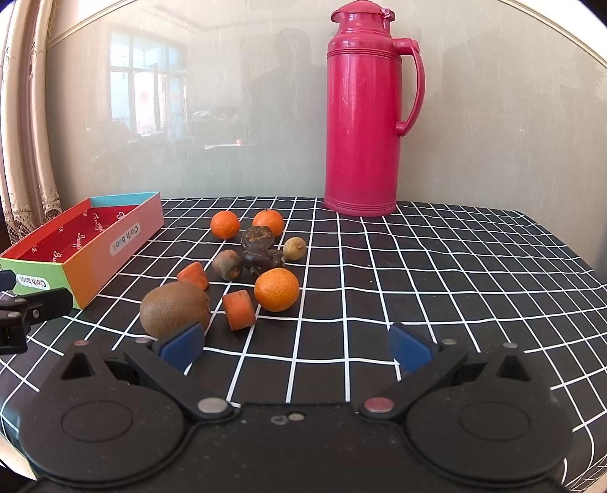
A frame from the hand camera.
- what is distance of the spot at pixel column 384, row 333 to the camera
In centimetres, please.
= 22.1
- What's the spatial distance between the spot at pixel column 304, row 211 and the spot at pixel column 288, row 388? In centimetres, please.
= 34.6
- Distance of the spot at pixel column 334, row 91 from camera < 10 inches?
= no
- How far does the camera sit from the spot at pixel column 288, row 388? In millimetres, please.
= 176
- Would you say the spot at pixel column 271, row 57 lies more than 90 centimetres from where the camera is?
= no
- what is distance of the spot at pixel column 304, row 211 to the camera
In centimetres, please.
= 47.9
